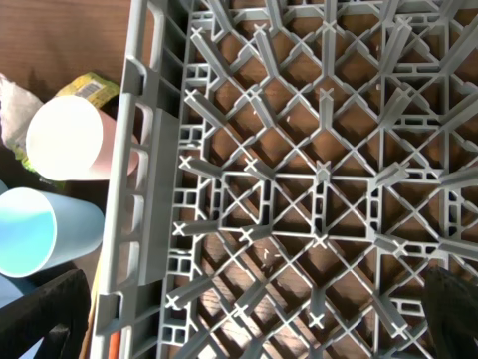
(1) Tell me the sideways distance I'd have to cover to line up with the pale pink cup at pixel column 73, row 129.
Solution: left: 6.5 in
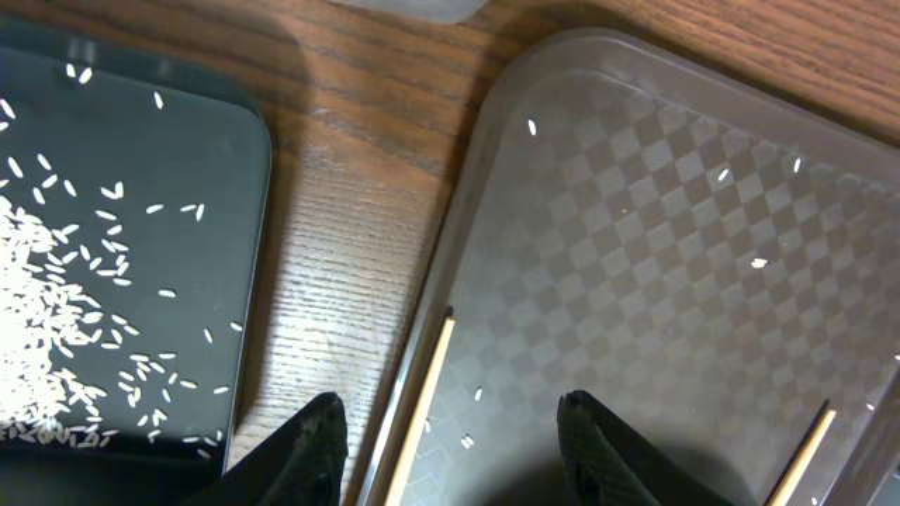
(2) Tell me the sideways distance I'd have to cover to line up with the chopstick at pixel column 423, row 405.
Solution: left: 0.5 in
